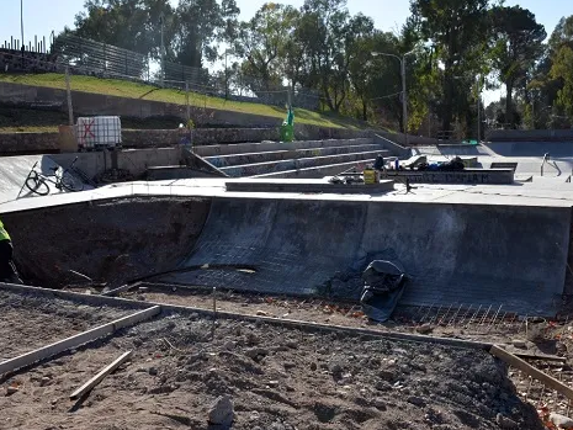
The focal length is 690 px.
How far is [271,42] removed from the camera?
6063 centimetres

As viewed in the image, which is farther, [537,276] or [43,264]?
[43,264]

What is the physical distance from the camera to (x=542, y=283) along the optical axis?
11543 millimetres

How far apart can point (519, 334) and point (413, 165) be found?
465 inches

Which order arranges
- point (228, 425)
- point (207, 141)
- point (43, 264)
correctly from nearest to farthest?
point (228, 425)
point (43, 264)
point (207, 141)

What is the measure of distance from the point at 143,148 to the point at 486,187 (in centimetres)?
1287

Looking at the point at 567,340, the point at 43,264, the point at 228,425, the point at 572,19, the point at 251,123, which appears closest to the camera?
the point at 228,425

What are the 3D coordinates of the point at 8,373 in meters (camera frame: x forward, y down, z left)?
(6.56, 1.49, 2.60)

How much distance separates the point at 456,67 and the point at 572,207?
1605 inches

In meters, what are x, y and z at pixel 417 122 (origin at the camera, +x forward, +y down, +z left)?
(62.22, -8.37, -11.83)

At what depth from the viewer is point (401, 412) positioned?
5919mm

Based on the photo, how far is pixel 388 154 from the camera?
121 ft

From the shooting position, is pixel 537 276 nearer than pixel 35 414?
No

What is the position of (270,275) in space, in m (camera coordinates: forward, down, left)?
(13.32, 1.16, 0.31)

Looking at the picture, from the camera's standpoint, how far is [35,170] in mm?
19524

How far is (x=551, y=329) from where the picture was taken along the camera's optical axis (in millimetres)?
10102

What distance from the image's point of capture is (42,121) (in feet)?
82.9

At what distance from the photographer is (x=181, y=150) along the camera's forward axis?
80.6 ft

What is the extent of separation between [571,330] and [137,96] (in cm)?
2655

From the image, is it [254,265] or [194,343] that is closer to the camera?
[194,343]

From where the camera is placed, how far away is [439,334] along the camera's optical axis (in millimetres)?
9909

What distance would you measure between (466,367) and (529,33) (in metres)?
64.0

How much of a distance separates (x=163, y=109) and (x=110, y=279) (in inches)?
727
